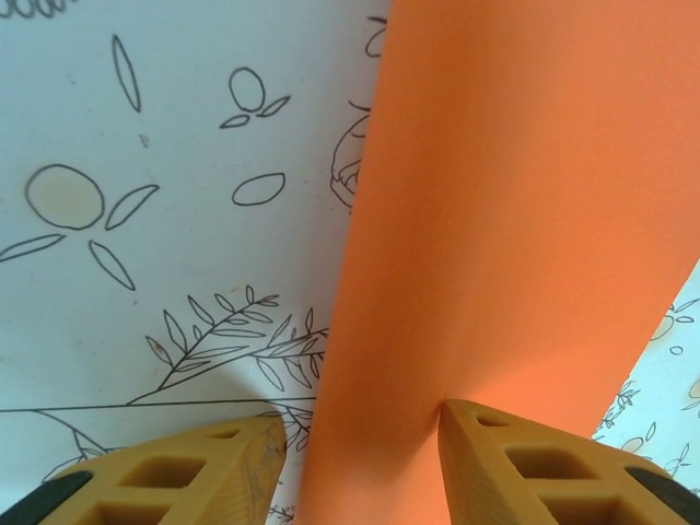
How far away from the viewer does point (508, 340) sit in millimeters? A rough figure will do. roughly 93 millimeters
Which is more close to camera, the paper @ (514, 219) or point (673, 417)? the paper @ (514, 219)
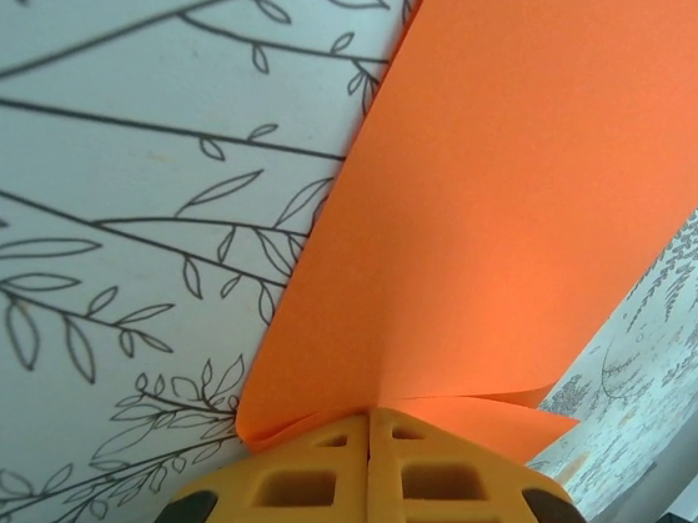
How far away from the viewer does point (400, 150) sit in millimeters? A rough figure will do. roughly 60 millimeters
Which is more close to camera, point (638, 358) or the paper @ (525, 177)? the paper @ (525, 177)
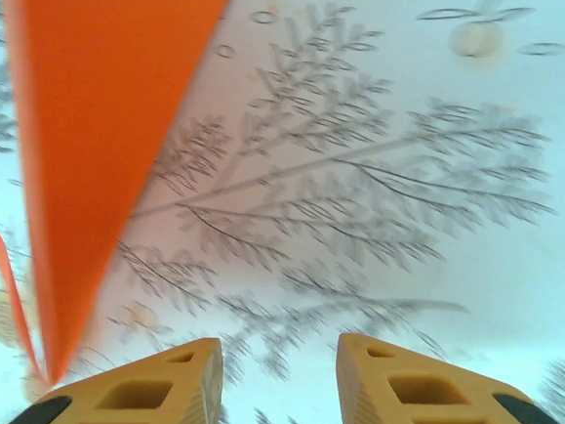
How far away from the viewer does point (441, 90) sit in millimeters? A rough figure will do. roughly 99 millimeters
Which is more close to camera, point (206, 54) or point (188, 389)? point (188, 389)
